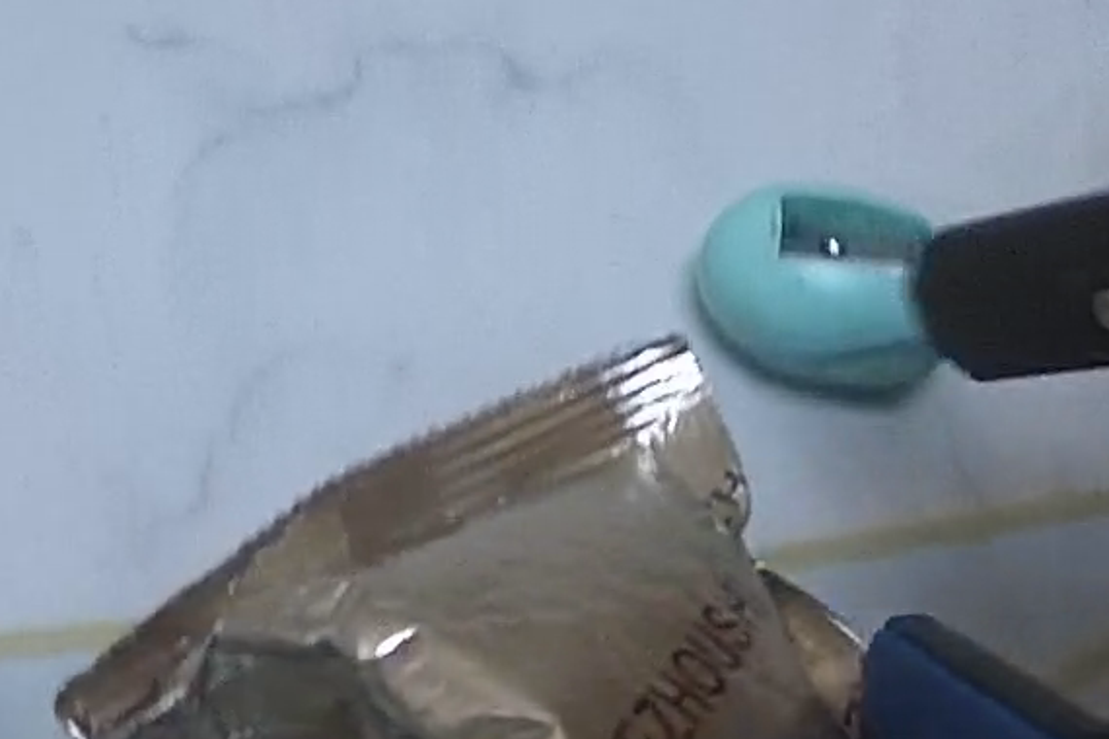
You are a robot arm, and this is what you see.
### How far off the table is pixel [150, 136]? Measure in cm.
0.0

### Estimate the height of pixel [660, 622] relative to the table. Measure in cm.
5.6

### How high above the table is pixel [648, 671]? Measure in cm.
5.6

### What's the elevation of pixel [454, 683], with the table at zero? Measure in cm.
5.9

